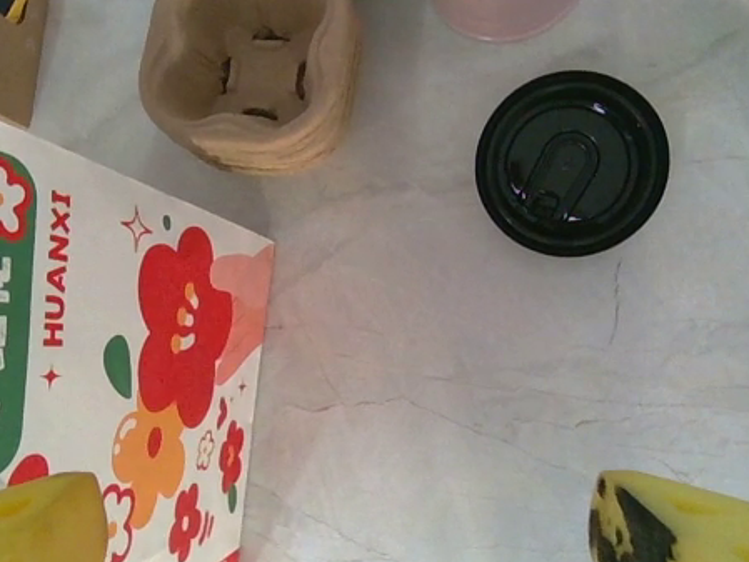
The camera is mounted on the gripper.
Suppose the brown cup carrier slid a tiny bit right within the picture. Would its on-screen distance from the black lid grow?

no

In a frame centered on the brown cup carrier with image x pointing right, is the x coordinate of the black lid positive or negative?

positive

